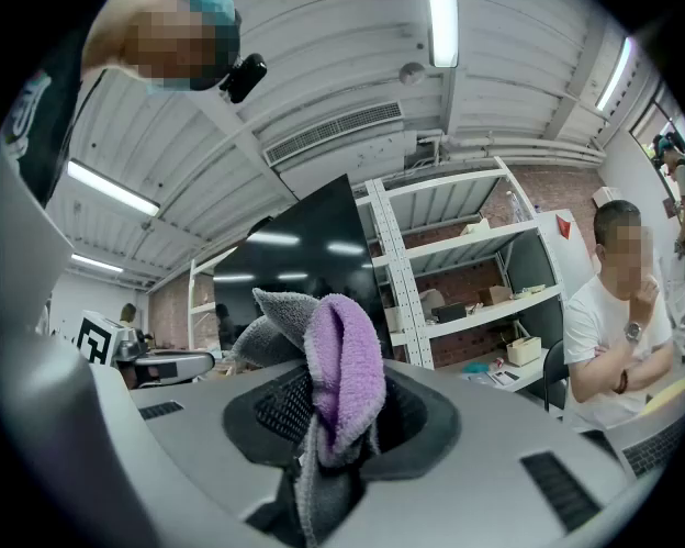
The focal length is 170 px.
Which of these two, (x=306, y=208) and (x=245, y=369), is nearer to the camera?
(x=306, y=208)

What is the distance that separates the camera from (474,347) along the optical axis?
1155mm

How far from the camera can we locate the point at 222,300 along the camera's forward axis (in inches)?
41.84

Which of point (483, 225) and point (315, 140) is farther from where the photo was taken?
point (315, 140)

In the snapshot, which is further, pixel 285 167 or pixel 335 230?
pixel 285 167

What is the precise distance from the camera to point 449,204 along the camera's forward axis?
118.6 centimetres

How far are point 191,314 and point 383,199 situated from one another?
6.897 feet

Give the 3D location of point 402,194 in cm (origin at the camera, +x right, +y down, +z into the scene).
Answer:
(39.7, -52.5, 99.9)

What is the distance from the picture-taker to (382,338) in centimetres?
50.2

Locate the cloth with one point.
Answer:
(334, 367)

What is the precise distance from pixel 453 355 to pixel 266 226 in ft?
5.71

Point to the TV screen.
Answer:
(306, 257)

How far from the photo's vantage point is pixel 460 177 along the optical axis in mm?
880

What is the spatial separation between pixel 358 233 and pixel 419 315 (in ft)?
1.80

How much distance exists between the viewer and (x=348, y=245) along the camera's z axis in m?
0.58

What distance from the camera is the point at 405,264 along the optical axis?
0.88 m

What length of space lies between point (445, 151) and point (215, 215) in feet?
10.86

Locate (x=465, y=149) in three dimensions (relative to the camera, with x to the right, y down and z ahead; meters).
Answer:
(1.400, -1.408, 1.341)

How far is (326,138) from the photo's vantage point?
1241 mm
